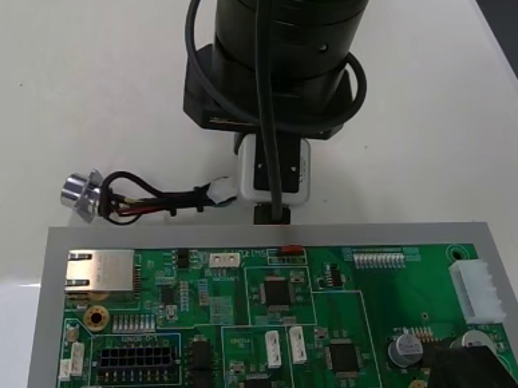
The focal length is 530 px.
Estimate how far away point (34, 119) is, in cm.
44.0
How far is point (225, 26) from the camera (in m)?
0.313
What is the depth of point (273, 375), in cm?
18.8
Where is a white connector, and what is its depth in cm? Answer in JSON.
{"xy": [475, 289], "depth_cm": 20.6}
